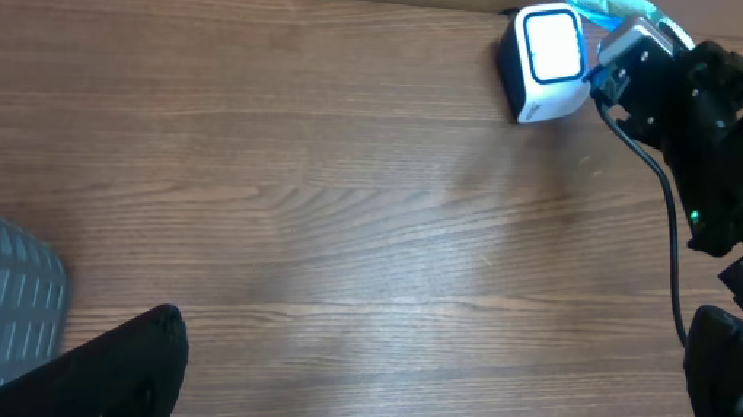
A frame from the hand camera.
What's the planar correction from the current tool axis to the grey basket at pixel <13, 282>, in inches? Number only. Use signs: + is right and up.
-11.9, -6.1
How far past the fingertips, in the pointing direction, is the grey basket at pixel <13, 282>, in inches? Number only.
7.8
